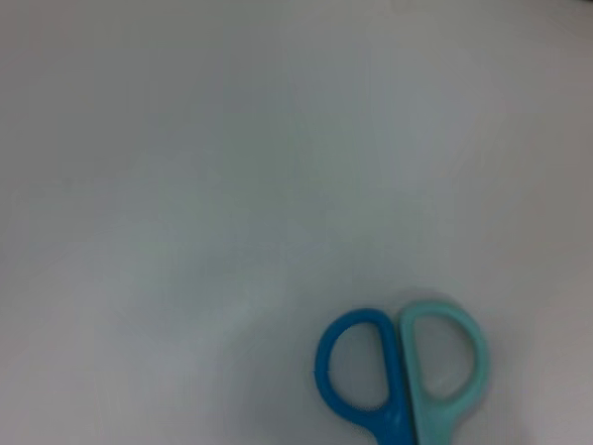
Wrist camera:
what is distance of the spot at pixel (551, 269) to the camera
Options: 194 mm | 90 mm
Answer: 194 mm
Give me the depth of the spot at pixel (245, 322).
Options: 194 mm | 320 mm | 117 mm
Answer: 194 mm
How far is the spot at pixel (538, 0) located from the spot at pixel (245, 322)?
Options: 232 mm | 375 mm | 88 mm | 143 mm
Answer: 143 mm
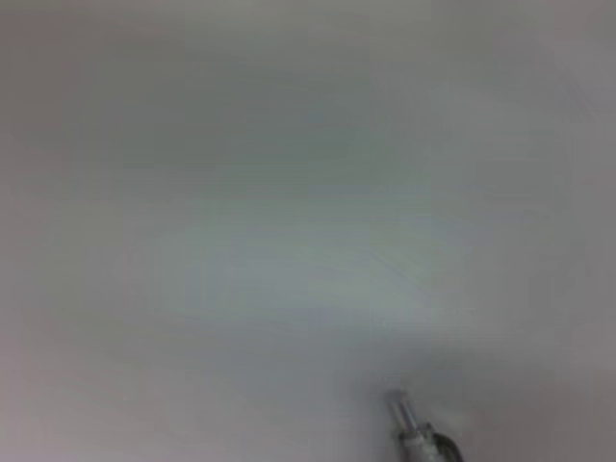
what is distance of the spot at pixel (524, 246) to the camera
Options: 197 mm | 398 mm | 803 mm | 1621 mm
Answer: 197 mm
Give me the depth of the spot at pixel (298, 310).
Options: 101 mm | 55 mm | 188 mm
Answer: 188 mm
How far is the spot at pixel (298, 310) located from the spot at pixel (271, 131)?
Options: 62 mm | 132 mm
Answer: 62 mm
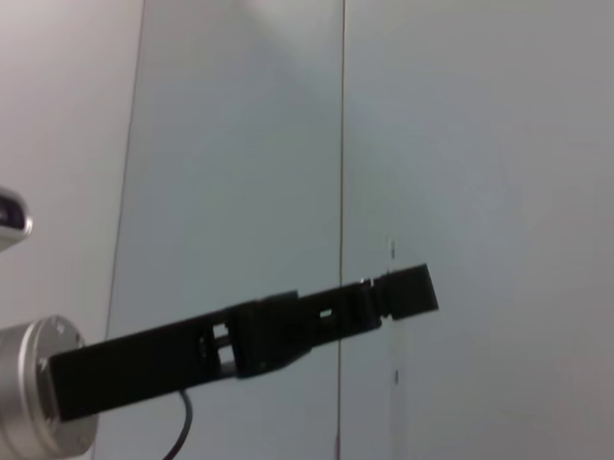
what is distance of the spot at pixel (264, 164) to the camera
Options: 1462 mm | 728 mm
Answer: 728 mm
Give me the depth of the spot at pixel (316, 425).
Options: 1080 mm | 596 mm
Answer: 596 mm
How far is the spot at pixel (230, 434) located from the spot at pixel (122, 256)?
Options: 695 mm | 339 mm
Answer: 339 mm
